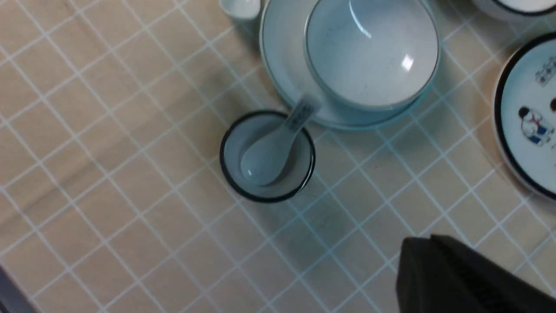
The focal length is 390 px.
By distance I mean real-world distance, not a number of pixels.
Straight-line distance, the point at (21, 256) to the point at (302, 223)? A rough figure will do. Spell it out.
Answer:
Twenty-six centimetres.
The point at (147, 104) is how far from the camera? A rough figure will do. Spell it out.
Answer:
Thirty-eight centimetres.
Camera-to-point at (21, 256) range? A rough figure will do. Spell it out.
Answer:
Thirty-six centimetres.
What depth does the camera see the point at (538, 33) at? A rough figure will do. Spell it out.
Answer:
Forty-four centimetres.
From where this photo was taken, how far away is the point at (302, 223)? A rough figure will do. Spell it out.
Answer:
Thirty-nine centimetres.
